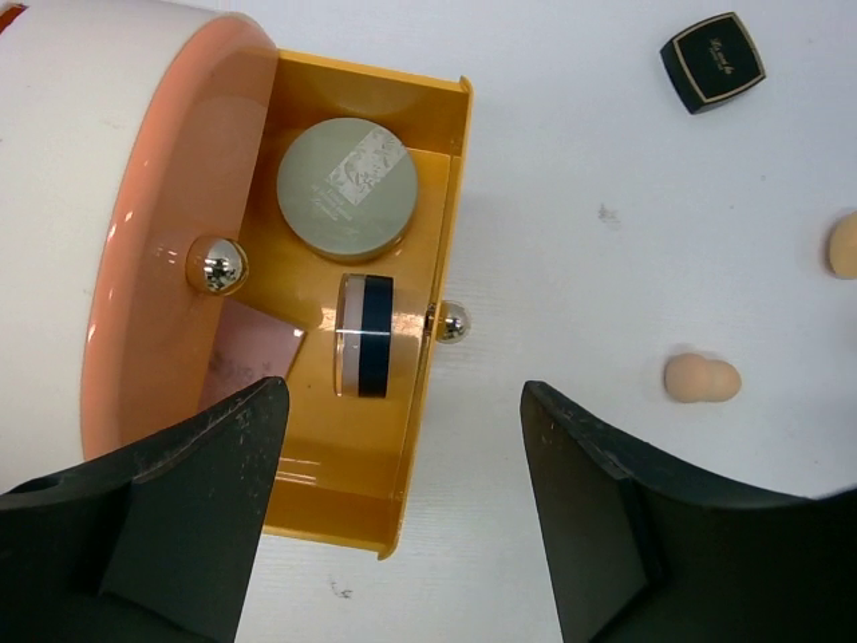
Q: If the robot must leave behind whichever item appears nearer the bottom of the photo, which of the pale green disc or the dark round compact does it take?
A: the pale green disc
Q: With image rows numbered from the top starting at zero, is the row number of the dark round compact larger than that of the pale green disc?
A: yes
